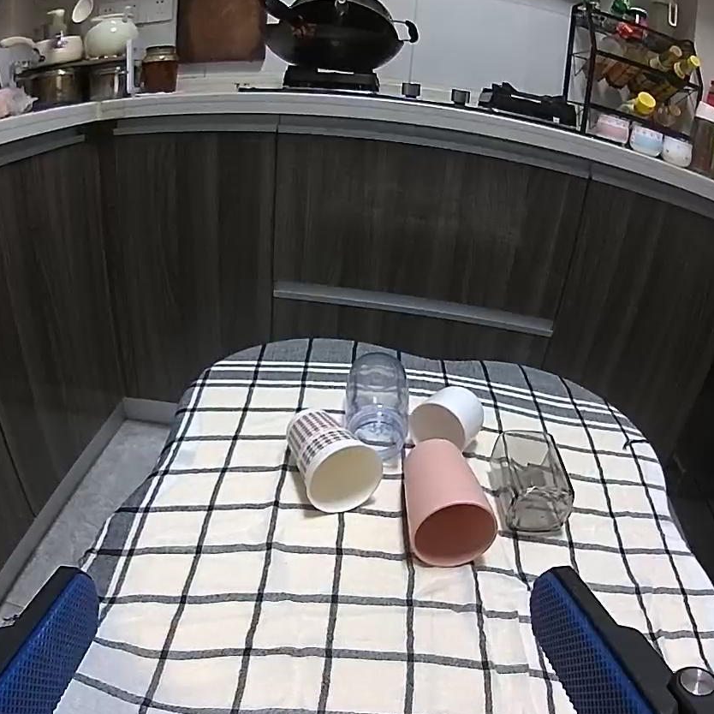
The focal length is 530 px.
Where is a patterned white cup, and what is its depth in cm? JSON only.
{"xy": [334, 462], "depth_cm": 46.7}
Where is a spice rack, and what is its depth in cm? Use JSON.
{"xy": [638, 68], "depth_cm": 93.1}
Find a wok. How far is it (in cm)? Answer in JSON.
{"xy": [338, 30], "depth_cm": 87.3}
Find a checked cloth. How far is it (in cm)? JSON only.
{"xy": [287, 663], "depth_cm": 35.6}
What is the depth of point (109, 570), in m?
0.409
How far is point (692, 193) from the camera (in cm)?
77.6
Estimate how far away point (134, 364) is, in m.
1.250
